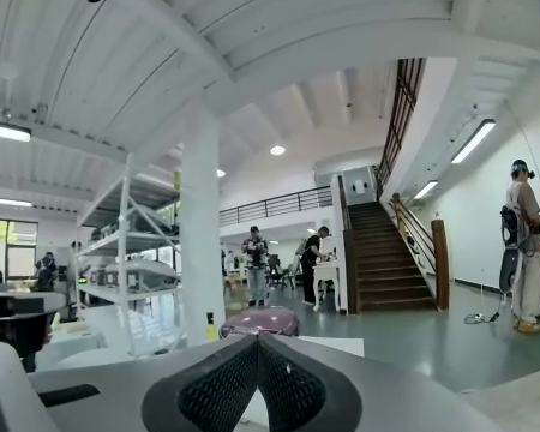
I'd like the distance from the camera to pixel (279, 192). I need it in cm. Approximately 792.4 centimetres.
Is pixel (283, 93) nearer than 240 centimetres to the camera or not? no
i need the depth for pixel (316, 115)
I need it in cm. 688.8 centimetres from the camera.
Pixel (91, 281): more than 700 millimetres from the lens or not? yes
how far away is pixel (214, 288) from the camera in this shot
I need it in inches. That's 50.5 inches.
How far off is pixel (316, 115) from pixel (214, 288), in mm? 7572 millimetres
